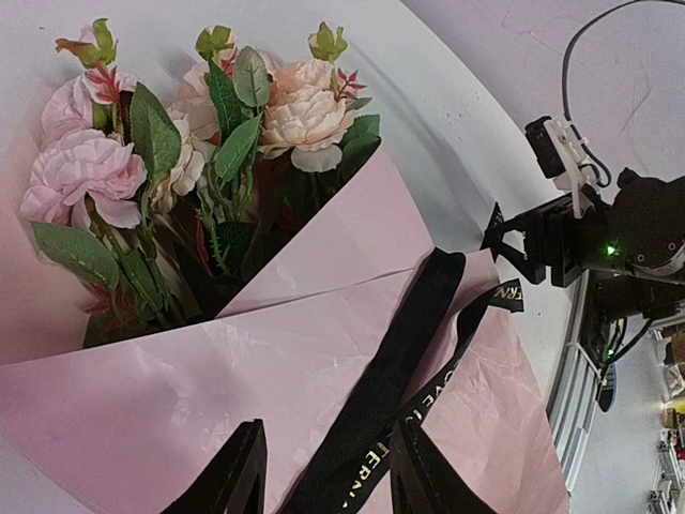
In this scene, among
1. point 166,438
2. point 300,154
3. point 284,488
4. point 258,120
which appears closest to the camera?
point 166,438

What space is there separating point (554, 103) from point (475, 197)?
0.267 meters

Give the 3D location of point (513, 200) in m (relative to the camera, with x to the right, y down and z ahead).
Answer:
(0.223, -0.061, 0.412)

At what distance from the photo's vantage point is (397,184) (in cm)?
22.2

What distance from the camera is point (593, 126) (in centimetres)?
44.4

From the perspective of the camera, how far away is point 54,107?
149 mm

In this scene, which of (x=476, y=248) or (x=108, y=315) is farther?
(x=476, y=248)

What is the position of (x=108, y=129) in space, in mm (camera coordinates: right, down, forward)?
(-131, -70, 176)

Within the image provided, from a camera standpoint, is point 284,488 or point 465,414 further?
point 465,414

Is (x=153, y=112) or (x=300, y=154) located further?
(x=300, y=154)

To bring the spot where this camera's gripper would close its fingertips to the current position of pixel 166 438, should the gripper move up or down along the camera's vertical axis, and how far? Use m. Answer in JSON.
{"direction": "down", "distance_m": 0.022}

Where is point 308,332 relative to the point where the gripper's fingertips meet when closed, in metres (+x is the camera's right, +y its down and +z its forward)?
(-0.012, -0.014, 0.072)

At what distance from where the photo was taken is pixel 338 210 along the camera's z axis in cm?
18.4

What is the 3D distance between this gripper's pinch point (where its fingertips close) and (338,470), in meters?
0.086

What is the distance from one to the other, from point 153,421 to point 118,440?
17 mm

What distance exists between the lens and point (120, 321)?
0.156m

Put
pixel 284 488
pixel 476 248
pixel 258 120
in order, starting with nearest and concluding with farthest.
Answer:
pixel 284 488
pixel 258 120
pixel 476 248

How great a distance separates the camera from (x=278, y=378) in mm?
153

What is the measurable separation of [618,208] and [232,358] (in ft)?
0.787

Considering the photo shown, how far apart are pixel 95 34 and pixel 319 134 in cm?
14.6

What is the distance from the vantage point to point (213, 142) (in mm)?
184

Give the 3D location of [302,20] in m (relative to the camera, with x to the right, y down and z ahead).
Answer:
(-0.033, -0.246, 0.338)

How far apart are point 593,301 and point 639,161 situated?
24.7 cm

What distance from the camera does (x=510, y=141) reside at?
0.463 metres

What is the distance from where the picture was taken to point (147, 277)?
17.7cm

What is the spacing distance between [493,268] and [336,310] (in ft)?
0.433

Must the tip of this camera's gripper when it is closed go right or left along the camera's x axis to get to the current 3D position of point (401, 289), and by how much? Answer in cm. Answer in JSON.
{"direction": "right", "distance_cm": 3.9}
